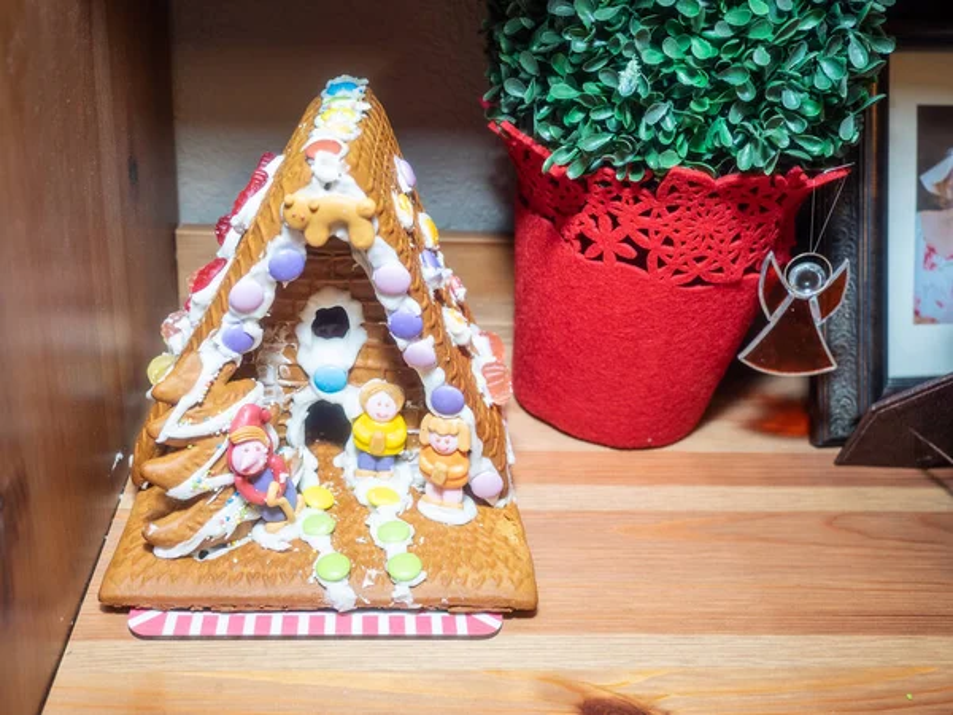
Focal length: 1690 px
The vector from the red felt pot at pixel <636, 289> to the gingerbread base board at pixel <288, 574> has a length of 0.203 meters.
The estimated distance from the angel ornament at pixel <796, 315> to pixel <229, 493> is 0.273 meters.
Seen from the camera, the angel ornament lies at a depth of 0.780 meters.
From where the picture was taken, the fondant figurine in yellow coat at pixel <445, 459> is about 0.715 meters away.
